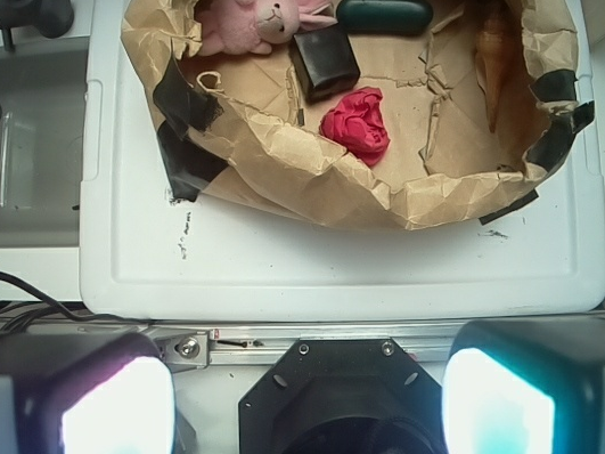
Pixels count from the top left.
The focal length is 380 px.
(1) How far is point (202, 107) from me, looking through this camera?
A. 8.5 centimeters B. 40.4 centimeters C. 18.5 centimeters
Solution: C
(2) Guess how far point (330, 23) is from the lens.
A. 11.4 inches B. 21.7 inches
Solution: A
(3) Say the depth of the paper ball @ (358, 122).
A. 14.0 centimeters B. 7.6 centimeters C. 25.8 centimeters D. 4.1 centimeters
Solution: C
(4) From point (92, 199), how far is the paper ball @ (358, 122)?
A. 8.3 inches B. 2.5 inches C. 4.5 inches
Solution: A
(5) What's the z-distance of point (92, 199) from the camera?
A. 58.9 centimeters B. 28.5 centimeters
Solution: B
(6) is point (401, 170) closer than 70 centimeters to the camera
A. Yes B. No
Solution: A
